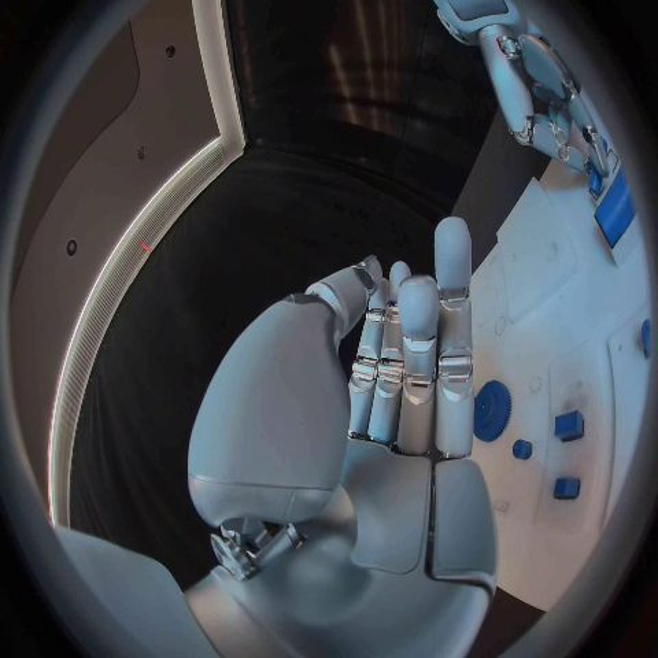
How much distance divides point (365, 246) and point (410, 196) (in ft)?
1.42

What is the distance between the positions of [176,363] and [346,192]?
1.12 meters

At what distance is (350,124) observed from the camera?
81.8 centimetres

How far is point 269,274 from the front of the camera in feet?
2.60

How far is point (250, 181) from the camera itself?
1.03 meters

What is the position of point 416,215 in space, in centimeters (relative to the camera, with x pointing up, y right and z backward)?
(48.0, 44.5, -85.4)

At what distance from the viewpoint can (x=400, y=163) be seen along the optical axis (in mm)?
858

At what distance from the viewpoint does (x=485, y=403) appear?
176mm

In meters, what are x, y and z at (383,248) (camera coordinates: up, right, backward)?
(0.293, 0.233, -0.797)

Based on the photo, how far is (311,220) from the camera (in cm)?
86.9

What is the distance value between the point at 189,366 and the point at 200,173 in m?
1.21

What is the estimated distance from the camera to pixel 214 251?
86.8 cm

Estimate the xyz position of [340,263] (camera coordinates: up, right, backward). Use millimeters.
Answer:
(227, 39, -782)

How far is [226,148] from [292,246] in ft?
3.48

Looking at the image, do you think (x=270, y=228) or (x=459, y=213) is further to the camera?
(x=270, y=228)

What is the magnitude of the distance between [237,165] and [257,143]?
0.20m

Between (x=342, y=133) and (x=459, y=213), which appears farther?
(x=342, y=133)

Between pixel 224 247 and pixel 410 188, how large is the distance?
1.08 metres

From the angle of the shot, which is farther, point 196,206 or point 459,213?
point 196,206

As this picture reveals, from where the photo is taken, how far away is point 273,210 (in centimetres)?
91.3

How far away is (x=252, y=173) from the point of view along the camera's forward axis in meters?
1.05
